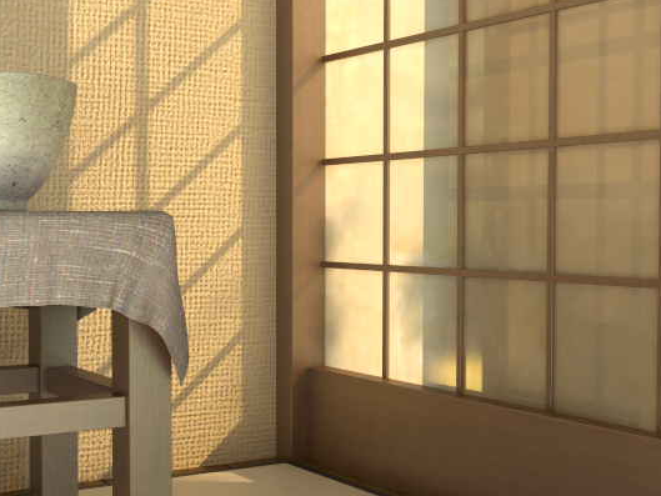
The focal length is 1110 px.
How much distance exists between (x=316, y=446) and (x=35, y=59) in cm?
112

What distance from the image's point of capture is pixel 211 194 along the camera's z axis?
8.62ft

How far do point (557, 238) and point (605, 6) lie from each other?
420mm

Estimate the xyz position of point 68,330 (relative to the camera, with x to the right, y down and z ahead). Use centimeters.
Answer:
(-53, 17, 221)

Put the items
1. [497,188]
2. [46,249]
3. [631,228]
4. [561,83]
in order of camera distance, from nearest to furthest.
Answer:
[46,249], [631,228], [561,83], [497,188]

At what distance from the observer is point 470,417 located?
7.25ft

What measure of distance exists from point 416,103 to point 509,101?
0.29m

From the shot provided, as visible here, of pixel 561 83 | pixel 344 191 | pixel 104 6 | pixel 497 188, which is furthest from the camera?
pixel 344 191

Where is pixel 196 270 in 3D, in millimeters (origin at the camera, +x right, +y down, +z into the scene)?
(-317, 53, 2611)

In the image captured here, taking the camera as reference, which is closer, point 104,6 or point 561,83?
point 561,83

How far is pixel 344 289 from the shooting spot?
104 inches

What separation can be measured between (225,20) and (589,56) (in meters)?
0.97

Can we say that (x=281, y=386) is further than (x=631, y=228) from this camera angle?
Yes

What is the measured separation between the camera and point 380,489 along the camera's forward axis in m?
2.42

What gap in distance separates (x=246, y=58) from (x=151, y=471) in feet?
3.88

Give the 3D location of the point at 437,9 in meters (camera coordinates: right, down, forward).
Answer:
(0.22, -0.50, 2.35)

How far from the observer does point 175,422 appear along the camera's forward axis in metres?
2.59

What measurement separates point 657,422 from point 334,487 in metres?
0.77

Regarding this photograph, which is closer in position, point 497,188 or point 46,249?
point 46,249

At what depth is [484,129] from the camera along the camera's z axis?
7.35ft

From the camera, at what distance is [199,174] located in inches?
103

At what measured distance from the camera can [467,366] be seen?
229 cm

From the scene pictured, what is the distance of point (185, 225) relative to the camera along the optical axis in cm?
259
